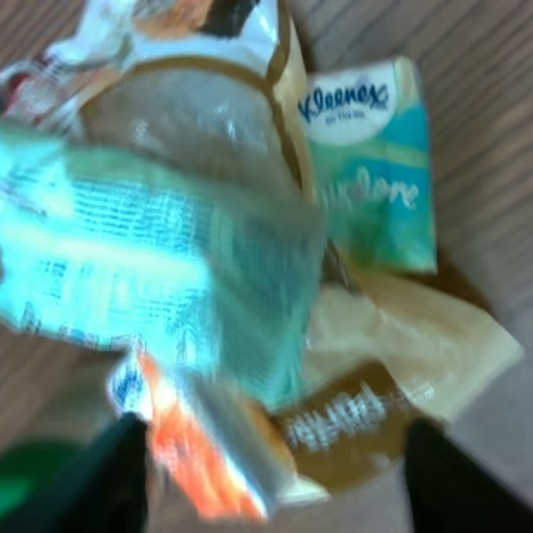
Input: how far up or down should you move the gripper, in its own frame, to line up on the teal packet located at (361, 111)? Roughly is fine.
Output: up by 5 cm
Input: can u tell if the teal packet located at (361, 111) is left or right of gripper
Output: right
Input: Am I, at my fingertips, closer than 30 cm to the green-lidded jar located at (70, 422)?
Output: yes
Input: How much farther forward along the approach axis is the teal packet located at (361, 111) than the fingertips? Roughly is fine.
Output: ~9 cm
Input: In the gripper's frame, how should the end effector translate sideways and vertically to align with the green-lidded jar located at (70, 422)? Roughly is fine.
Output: left by 9 cm, down by 6 cm
